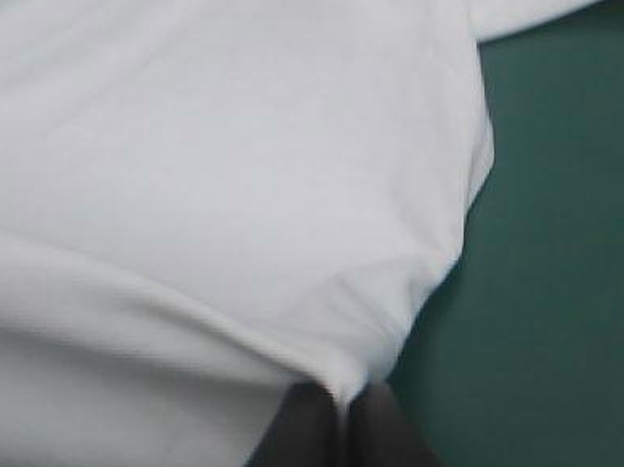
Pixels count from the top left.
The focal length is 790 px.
1. What's the range from the camera to point <405, 458>?
Approximately 94 millimeters.
2. does point <331, 446> sit further than 40 millimeters away from the lens
(Y/N)
Y
3. Can you tell how far point <398, 427> is from the camera?
101 millimeters from the camera.
4. Estimate the true distance between point <331, 446> and point <405, 458>.
About 12 millimeters.
5. Depth estimate for point <384, 429>, please.
101 millimeters, roughly.
